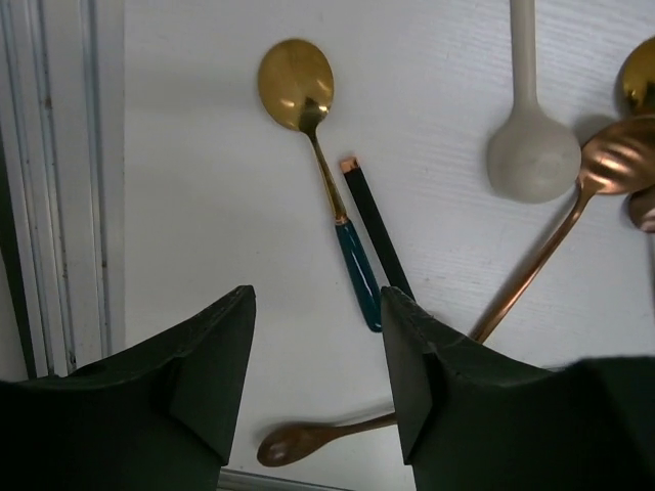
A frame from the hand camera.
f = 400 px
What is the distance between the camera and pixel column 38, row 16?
about 8.9 inches
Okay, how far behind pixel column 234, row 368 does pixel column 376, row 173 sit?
about 4.5 inches
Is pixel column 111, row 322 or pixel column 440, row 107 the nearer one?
pixel column 440, row 107
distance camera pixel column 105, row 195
about 10.3 inches
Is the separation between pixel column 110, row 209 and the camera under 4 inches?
no
